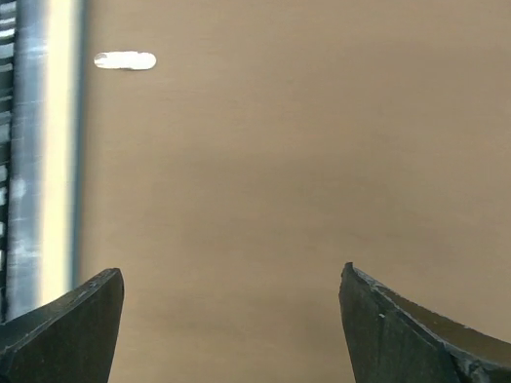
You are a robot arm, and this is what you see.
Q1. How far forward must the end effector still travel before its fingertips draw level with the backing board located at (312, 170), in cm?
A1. 7.7 centimetres

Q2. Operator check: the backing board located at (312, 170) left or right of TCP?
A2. right

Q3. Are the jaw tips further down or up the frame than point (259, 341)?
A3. up

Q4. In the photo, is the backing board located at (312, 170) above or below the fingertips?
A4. above

